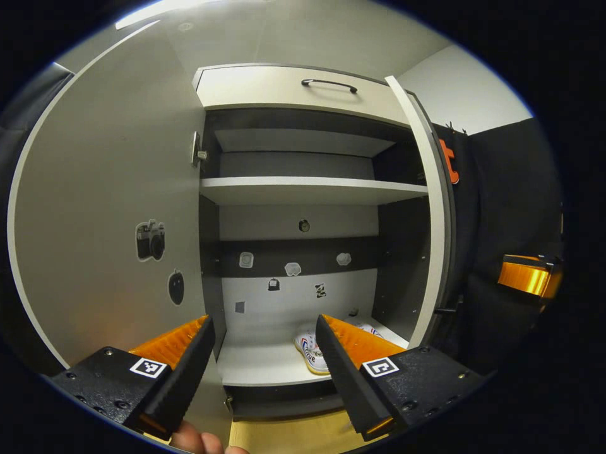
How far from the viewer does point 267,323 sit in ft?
1.823

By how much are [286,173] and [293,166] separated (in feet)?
0.110

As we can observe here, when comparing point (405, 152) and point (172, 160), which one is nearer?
point (172, 160)

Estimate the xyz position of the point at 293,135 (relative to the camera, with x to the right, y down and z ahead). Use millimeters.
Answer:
(-15, -248, 440)

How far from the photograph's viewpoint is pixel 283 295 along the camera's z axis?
0.570m

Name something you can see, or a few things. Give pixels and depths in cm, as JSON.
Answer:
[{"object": "grey shoe cabinet", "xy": [303, 94], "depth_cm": 29.8}]

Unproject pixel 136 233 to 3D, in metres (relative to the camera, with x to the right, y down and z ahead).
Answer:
(-0.123, 0.005, 0.112)

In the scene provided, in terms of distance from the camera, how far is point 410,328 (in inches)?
17.57

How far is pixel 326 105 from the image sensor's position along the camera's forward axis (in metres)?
0.308

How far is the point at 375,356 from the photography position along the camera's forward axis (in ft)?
0.271

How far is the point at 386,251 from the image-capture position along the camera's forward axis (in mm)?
605

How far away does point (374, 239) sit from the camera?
2.123 ft

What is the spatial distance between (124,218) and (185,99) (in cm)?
20.4

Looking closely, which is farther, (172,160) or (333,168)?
(333,168)

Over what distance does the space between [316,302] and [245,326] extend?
239 millimetres

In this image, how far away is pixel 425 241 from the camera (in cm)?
44.9

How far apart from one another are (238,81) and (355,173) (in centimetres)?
46.6
